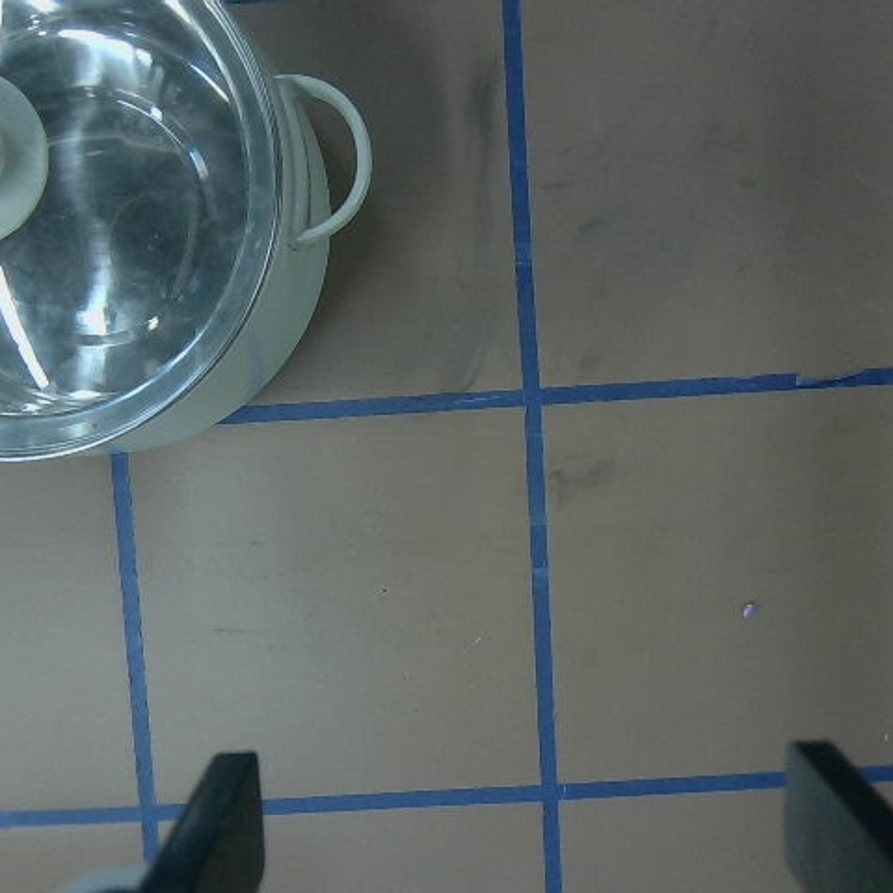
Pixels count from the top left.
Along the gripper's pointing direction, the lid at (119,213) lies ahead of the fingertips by 23.0 centimetres.
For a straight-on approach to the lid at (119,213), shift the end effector 15.8 centimetres left and 14.0 centimetres up.
